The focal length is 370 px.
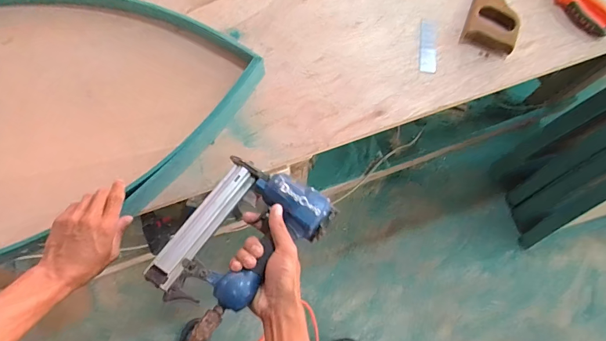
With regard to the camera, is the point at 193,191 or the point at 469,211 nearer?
the point at 193,191

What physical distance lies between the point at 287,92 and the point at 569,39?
1.741 feet

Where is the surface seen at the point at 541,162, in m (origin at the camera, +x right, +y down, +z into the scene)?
(0.788, -0.026, 1.216)

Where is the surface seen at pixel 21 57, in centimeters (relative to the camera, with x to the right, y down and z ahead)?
(-48.4, -19.5, 63.4)

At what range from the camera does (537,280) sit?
52.03 inches

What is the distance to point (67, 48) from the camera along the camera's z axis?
0.640 meters

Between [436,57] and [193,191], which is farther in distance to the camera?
[436,57]

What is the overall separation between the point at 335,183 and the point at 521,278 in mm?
773

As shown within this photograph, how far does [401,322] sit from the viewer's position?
1.272m

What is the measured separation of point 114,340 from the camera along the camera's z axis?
1259 millimetres

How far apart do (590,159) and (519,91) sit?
43.4 cm

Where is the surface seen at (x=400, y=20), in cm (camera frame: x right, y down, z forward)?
(18.3, -28.1, 69.0)

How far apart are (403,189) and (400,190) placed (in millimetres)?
13

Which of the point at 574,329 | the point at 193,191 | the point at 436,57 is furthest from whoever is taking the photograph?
the point at 574,329

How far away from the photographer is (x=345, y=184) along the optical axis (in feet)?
3.956

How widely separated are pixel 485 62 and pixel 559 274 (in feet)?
3.469

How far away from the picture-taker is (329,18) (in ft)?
2.250

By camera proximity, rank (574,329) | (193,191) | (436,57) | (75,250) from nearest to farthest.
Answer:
(75,250) < (193,191) < (436,57) < (574,329)

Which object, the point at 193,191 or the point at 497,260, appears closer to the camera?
the point at 193,191

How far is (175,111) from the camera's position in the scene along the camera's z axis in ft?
2.037

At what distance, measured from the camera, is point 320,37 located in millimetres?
674

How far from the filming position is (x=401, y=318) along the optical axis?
127.7 centimetres

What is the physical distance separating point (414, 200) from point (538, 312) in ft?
1.859
